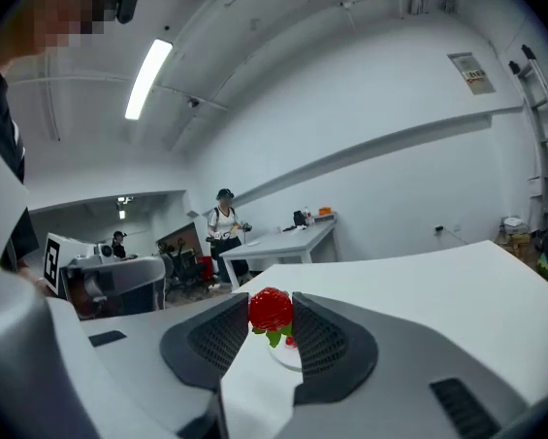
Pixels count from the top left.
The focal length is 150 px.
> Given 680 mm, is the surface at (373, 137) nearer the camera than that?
No.
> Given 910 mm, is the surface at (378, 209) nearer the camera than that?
No.
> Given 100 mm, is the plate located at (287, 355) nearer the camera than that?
No.
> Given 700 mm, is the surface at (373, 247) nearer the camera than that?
No.
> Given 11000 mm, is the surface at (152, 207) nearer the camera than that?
Yes.
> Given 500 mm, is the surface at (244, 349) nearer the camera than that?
Yes.
